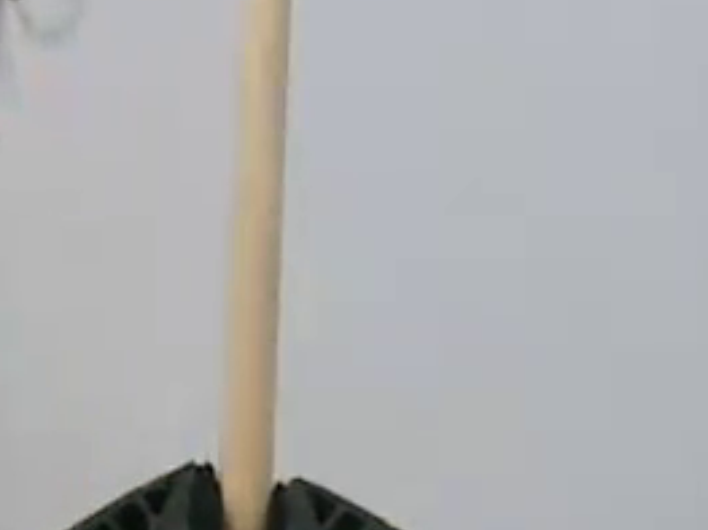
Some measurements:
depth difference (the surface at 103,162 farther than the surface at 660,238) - 13.9 centimeters
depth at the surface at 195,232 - 50.2 centimeters
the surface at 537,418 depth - 42.0 centimeters
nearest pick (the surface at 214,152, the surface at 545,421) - the surface at 545,421
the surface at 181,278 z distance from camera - 51.0 centimeters
